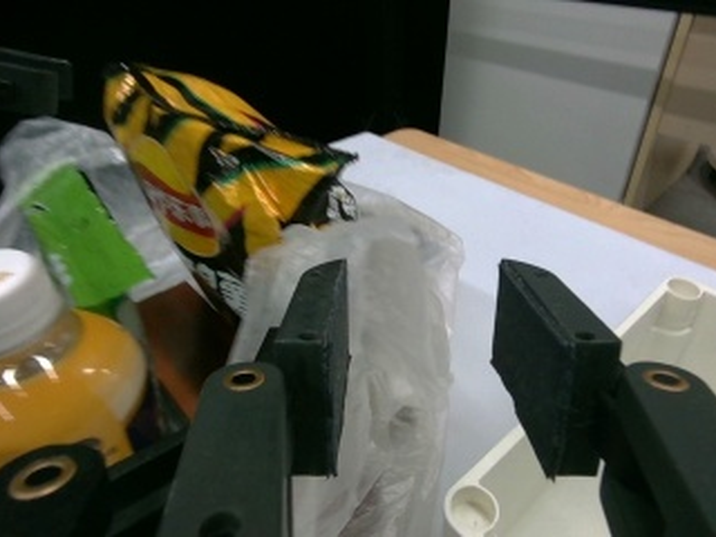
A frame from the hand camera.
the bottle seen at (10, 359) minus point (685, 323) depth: -10.5 centimeters
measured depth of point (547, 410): 7.8 centimeters
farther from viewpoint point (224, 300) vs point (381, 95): Point (381, 95)
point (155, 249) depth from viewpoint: 34.2 centimeters
